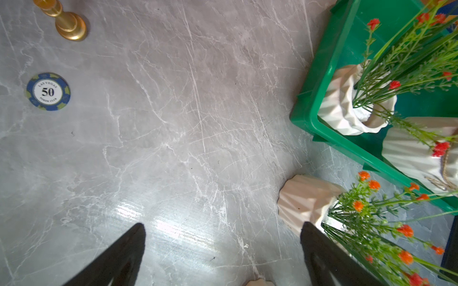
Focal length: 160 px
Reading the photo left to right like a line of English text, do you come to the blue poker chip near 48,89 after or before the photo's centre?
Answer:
before
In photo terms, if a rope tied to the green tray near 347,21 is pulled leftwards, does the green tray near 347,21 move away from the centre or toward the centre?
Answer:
toward the centre
